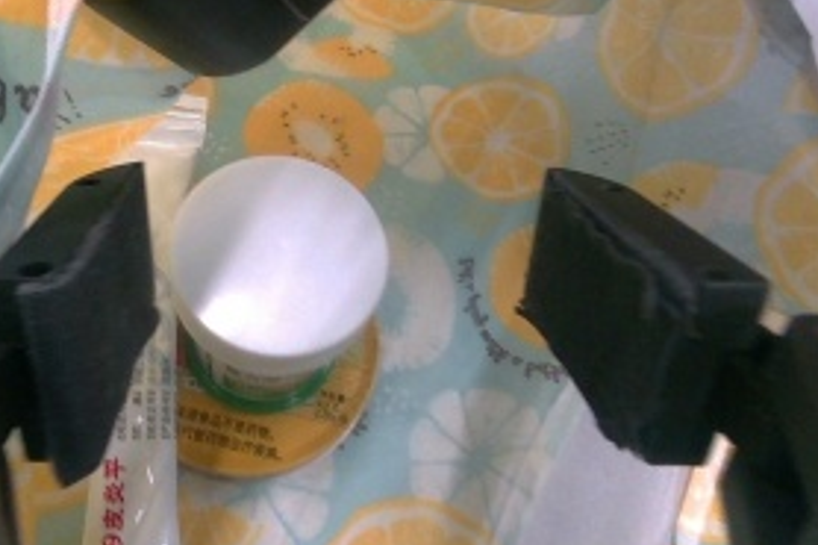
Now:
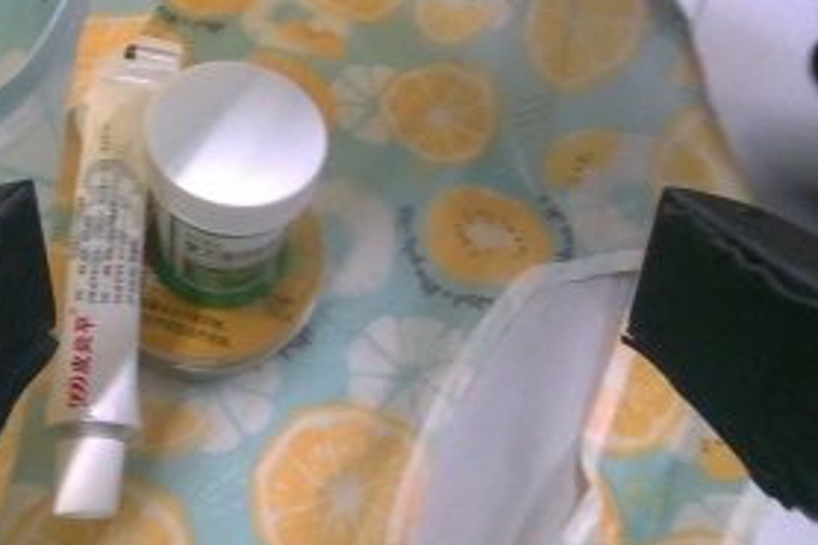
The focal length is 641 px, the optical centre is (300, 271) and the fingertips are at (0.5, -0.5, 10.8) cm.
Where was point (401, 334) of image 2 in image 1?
[467, 411]
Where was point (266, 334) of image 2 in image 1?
[318, 438]
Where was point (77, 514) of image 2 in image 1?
out of view
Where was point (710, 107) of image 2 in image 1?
out of view
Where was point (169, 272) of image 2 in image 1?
[207, 377]
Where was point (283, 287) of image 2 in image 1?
[336, 381]
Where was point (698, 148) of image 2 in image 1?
out of view
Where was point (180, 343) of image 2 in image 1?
[224, 457]
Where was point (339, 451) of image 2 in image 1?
out of view
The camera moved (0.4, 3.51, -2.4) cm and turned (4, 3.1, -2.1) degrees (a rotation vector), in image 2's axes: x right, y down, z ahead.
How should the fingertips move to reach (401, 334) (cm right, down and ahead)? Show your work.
Same point in image 1: (467, 411)
Lens distortion: small
Corrected for the turn = (467, 411) rotated by (-4, -3.1, 2.1) degrees = (427, 462)
Disparity in y = 462 - 334 = 128 px
Pixels from centre = 462 - 271 = 191 px
Depth = (focal length * move down - pixels from centre * move ahead) / disparity = (641 * 3.51 - 191 * (-2.4)) / 128 = (2249.91 - (-458.4)) / 128 = 2708.31 / 128 = 21.2 cm
Right of the camera = (x - centre x) * depth / focal length = (401 - 300) * 21.2 / 641 = 3.3 cm
Down from the camera = (y - centre y) * depth / focal length = (334 - 271) * 21.2 / 641 = 2.1 cm
Offset = (right, down, depth) - fingertips = (3.3, 2.1, 21.2) - (0.5, -0.5, 10.8) = (2.8, 2.6, 10.4) cm
Is that point where the fingertips would close? no
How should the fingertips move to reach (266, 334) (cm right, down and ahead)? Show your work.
Same point in image 1: (318, 438)
Lens distortion: small
Corrected for the turn = (318, 438) rotated by (-4, -3.1, 2.1) degrees = (276, 487)
Disparity in y = 487 - 334 = 153 px
Pixels from centre = 487 - 271 = 216 px
Depth = (focal length * move down - pixels from centre * move ahead) / disparity = (641 * 3.51 - 216 * (-2.4)) / 153 = (2249.91 - (-518.4)) / 153 = 2768.31 / 153 = 18.1 cm
Right of the camera = (x - centre x) * depth / focal length = (266 - 300) * 18.1 / 641 = -1.0 cm
Down from the camera = (y - centre y) * depth / focal length = (334 - 271) * 18.1 / 641 = 1.8 cm
Offset = (right, down, depth) - fingertips = (-1.0, 1.8, 18.1) - (0.5, -0.5, 10.8) = (-1.5, 2.3, 7.3) cm
Is that point where the fingertips would close? no
